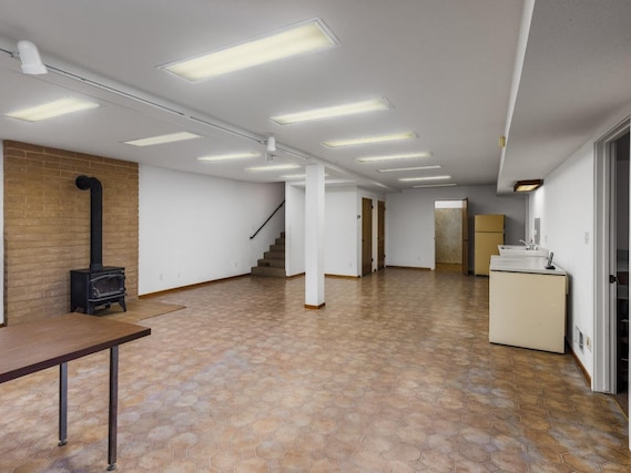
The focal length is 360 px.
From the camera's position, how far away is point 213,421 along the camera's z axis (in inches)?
103

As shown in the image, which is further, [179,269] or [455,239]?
[455,239]

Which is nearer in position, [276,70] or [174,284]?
[276,70]

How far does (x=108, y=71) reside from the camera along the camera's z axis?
272 cm

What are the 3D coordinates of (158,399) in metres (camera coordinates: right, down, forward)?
(-1.28, 1.33, 2.95)

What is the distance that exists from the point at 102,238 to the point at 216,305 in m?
2.21

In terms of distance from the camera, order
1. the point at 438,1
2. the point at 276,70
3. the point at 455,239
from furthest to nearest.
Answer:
the point at 455,239
the point at 276,70
the point at 438,1

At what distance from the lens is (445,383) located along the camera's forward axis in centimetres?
320

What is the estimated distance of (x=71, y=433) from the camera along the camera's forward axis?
8.11 ft

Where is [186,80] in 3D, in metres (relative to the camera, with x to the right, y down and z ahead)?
(-1.03, -1.25, 2.88)

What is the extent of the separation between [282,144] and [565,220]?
3.73 m

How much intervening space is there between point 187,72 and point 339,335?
338 cm

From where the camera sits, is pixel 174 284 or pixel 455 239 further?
pixel 455 239

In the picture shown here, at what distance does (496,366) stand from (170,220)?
648 cm

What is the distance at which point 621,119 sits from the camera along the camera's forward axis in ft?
8.05

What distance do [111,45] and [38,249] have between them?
429 cm

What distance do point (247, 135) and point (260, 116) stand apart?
634mm

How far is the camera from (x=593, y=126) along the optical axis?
285 centimetres

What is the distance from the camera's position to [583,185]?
343 centimetres

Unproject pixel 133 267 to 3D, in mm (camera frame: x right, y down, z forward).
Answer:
(-3377, 577, 6710)

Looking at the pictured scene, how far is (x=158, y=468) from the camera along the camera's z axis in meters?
2.11

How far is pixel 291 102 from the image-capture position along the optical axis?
11.0 feet

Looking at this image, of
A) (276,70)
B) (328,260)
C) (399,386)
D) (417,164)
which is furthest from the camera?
(328,260)
